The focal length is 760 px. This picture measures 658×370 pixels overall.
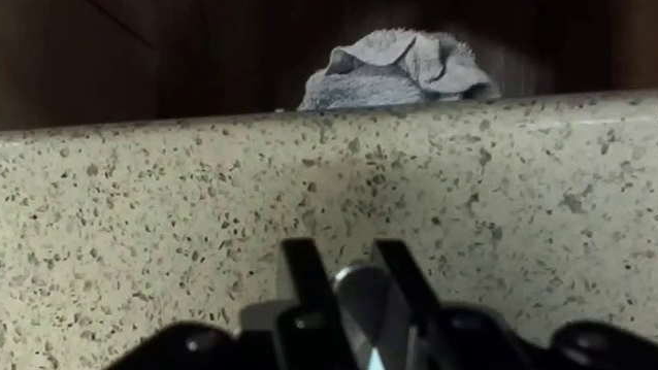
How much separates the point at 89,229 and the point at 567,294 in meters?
0.215

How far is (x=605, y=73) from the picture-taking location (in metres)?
1.193

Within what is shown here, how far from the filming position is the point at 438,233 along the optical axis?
34.3 cm

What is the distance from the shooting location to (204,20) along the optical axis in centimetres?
120.9

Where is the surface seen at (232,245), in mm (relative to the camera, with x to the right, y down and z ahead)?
(-44, 28, 344)

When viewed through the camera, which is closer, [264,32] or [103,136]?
[103,136]

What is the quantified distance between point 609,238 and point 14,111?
45.1 centimetres

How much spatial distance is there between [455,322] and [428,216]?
21.3cm

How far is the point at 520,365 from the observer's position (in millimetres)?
118

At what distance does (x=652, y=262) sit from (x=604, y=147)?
0.052m

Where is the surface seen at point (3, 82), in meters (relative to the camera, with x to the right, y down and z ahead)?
(-0.255, -0.081, 0.568)

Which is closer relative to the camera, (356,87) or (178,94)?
(356,87)

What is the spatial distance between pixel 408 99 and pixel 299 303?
29.4 cm

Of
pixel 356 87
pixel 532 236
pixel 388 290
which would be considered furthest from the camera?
pixel 356 87

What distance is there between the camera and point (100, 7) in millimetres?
858

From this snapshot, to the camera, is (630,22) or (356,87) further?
(630,22)

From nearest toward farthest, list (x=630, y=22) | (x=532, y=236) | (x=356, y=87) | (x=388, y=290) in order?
1. (x=388, y=290)
2. (x=532, y=236)
3. (x=356, y=87)
4. (x=630, y=22)

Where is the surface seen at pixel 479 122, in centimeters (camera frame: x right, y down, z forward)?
(6.4, -2.7, 34.4)

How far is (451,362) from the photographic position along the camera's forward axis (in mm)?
120

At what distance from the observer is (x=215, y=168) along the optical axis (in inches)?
13.58

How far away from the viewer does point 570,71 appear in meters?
1.194

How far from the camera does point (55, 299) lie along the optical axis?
13.56 inches

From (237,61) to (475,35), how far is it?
0.364 meters
